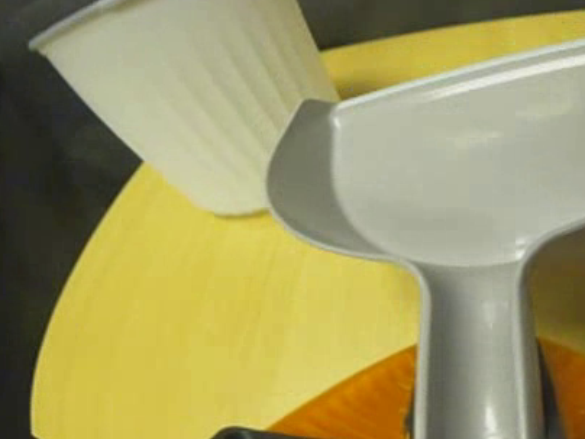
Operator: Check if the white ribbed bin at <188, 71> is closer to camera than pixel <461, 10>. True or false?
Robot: true
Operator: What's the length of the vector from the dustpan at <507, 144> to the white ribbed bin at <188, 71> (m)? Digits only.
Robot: 0.186
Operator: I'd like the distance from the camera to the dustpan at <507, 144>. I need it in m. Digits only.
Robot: 0.174
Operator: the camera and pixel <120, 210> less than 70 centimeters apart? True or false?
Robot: true
